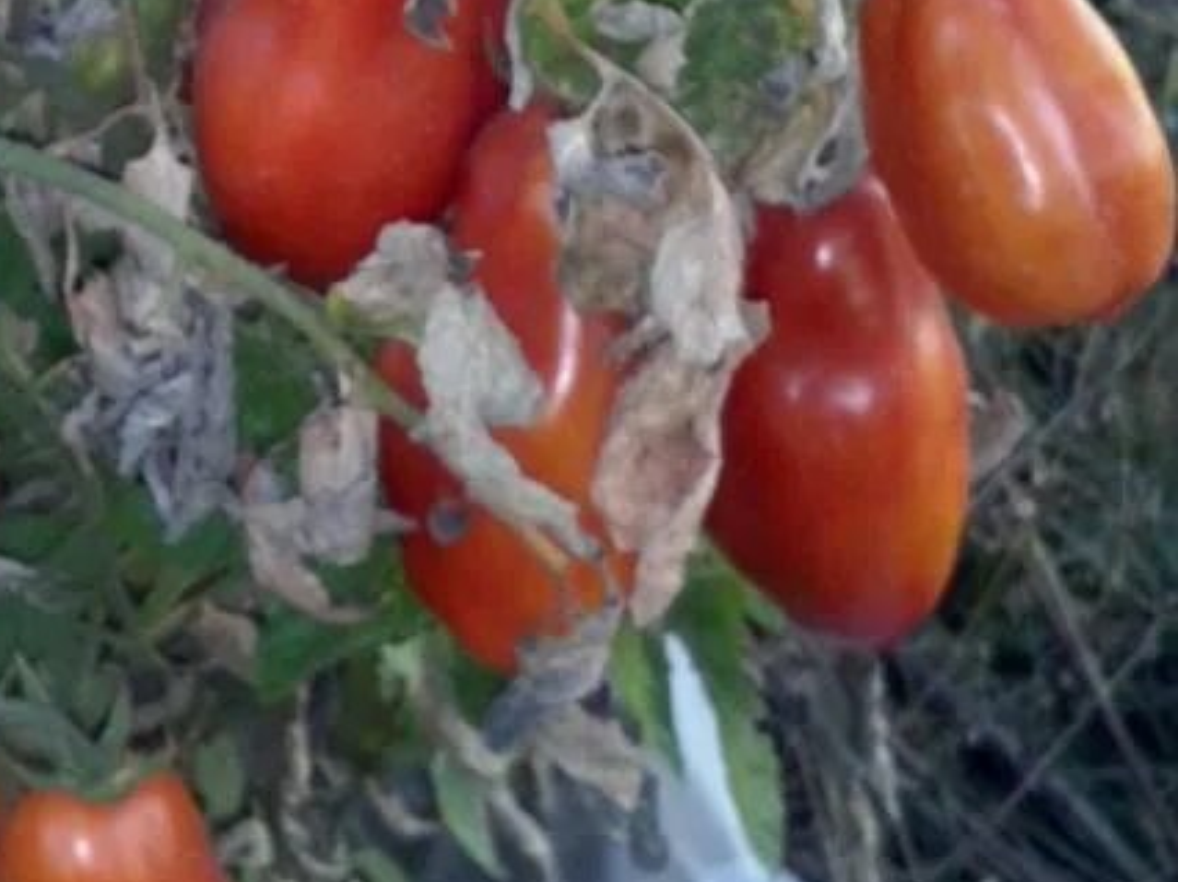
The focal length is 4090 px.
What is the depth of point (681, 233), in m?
0.598
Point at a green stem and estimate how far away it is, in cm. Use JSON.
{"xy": [183, 250], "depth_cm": 62.5}
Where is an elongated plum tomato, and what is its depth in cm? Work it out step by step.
Location: (546, 446)
Opposite edges: (501, 667), (524, 109)
Apparent size = √((524 - 501)² + (667 - 109)²) = 558 px
Real size ≈ 8.6 cm
Depth = focal length × real size / apparent size = 4090 × 8.6 / 558 = 63.0 cm
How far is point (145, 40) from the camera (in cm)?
66.5
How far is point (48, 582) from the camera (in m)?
0.733
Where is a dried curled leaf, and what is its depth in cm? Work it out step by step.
Location: (667, 305)
Opposite edges: (629, 78), (673, 598)
Apparent size = √((673 - 629)² + (598 - 78)²) = 522 px
Real size ≈ 7.7 cm
Depth = focal length × real size / apparent size = 4090 × 7.7 / 522 = 60.3 cm
